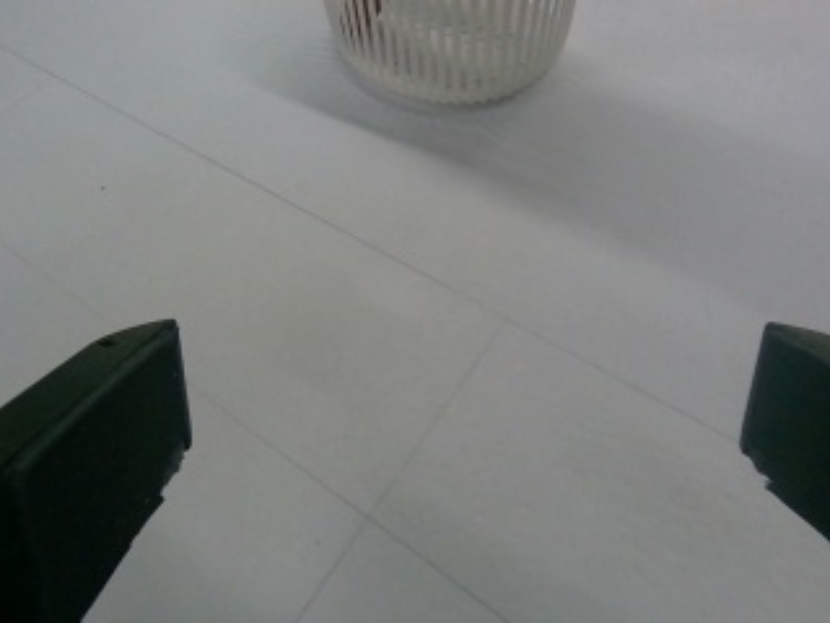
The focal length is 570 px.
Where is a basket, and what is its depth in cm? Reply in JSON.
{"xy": [452, 45], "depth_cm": 25.1}
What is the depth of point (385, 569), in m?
0.187
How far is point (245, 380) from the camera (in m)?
0.224
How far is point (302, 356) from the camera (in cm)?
22.7
